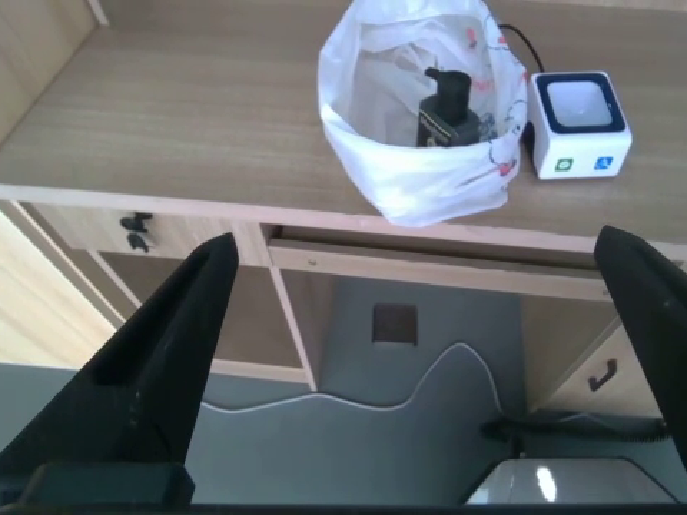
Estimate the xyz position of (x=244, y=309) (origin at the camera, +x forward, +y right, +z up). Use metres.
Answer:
(1.104, -0.225, -0.121)

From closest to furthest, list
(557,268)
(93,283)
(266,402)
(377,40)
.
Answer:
(557,268) < (377,40) < (93,283) < (266,402)

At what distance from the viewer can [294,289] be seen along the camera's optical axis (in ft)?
2.586

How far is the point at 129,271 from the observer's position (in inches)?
31.44

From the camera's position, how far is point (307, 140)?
1.909ft

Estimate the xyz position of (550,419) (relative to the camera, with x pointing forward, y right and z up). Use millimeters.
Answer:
(1058, 464, -367)

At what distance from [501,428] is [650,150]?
709mm

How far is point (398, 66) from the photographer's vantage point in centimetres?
64.5

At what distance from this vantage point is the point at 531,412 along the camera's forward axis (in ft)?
3.455

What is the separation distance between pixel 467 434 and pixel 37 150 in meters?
0.938

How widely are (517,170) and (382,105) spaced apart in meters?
0.197

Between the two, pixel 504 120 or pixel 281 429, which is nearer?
pixel 504 120

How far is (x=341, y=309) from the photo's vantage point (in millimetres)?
1235

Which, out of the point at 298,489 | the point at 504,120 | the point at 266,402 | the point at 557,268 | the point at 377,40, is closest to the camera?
the point at 504,120

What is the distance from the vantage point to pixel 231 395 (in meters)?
1.129

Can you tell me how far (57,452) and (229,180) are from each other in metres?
0.494

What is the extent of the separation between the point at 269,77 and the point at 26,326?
2.213ft

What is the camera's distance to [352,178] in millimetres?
475

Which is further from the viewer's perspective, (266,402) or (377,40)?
(266,402)

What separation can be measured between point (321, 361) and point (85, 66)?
73.9cm

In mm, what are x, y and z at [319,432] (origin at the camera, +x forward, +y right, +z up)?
(1071, -53, -392)

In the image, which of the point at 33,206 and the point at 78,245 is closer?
the point at 33,206

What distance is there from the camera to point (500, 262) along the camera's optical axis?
22.83 inches
